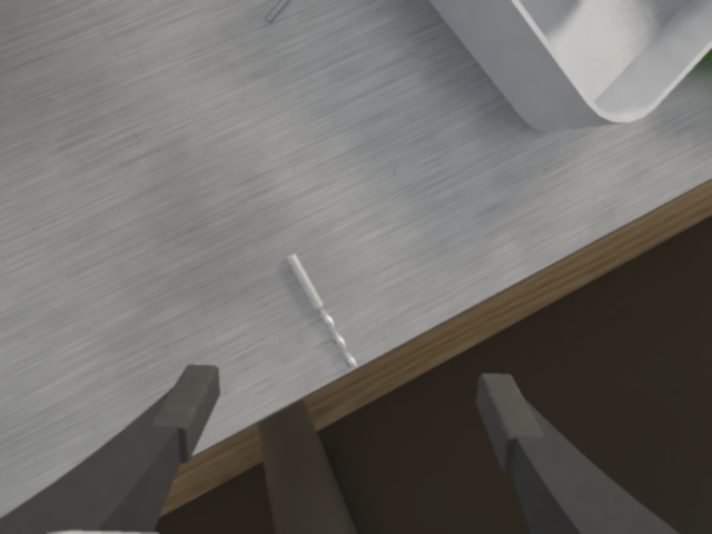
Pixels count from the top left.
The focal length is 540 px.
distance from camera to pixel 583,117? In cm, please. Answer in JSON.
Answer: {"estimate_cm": 24.2}
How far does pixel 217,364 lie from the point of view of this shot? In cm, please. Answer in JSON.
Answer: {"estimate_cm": 26.2}
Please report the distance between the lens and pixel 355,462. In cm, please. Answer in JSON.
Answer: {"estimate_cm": 83.5}
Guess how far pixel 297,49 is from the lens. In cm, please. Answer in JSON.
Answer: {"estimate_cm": 24.8}
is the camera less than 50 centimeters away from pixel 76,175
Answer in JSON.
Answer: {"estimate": true}
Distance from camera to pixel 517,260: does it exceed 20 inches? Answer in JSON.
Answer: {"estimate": false}
